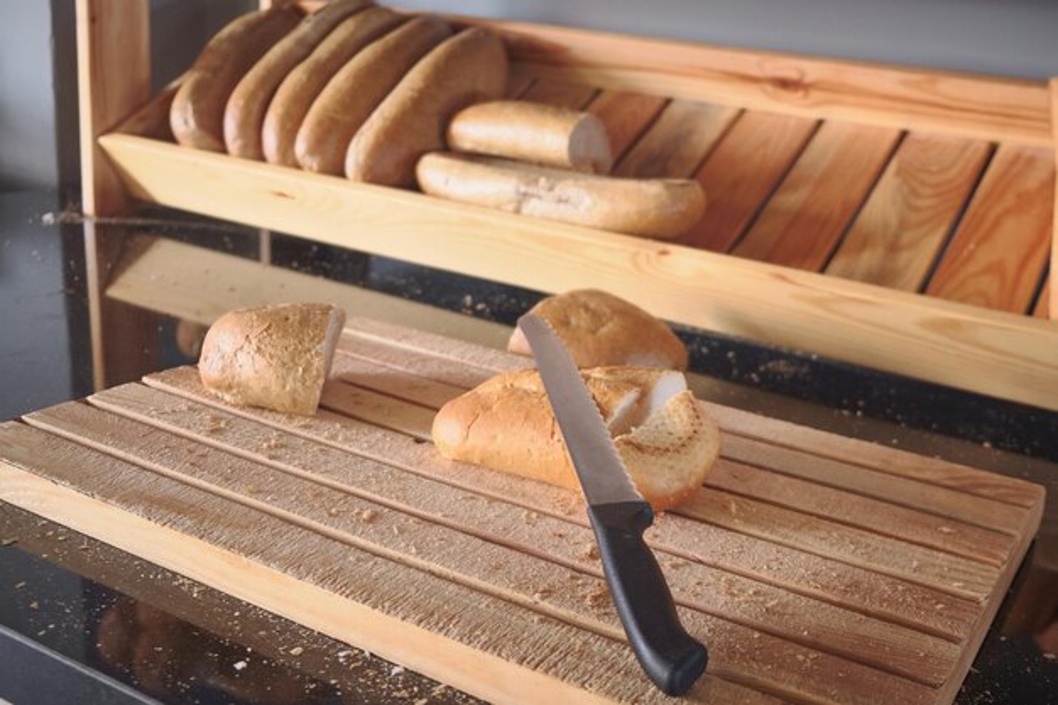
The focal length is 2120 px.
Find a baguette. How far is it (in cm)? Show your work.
Position in the image: (565, 193)
Endpoints: (416, 173), (700, 213)
Span in the image = sqrt((700 - 416)^2 + (213 - 173)^2) = 287 px
True span: about 24.0 cm
Distance from the camera = focal length * true span / span in the image = 2120 * 24.0 / 287 = 177.3 cm
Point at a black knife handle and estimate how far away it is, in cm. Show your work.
Position in the image: (644, 597)
Endpoints: (607, 504), (683, 692)
Span in the image = sqrt((683 - 607)^2 + (692 - 504)^2) = 203 px
True span: about 11.0 cm
Distance from the camera = focal length * true span / span in the image = 2120 * 11.0 / 203 = 114.9 cm
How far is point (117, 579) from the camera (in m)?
1.29
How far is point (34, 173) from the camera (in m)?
2.30
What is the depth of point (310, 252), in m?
2.01
